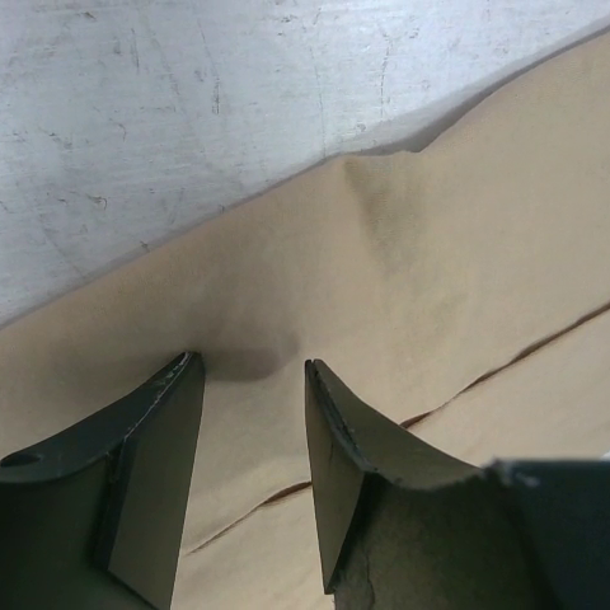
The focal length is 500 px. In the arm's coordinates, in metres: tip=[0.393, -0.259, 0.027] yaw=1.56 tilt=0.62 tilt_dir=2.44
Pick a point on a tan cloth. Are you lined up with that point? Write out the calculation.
Tan cloth: pixel (411, 270)
Where the gripper would land if lowered straight down: (238, 351)
Offset right in the picture: about 0.062 m
Offset up in the picture: about 0.021 m
Picture right, in the arm's axes = (cos(yaw), sin(yaw)) = (cos(1.56), sin(1.56)) = (0.011, 1.000)
Picture up, in the arm's axes = (-sin(yaw), cos(yaw)) = (-1.000, 0.011)
Move = offset right * picture right + offset up * picture up = 0.062 * (0.011, 1.000) + 0.021 * (-1.000, 0.011) = (-0.020, 0.062) m
Target = tip + move = (0.393, -0.259) + (-0.020, 0.062) = (0.373, -0.197) m
Distance to move = sqrt((-0.020)^2 + 0.062^2) = 0.065 m
Lined up (within 0.02 m)? 0.065 >= 0.02, so no
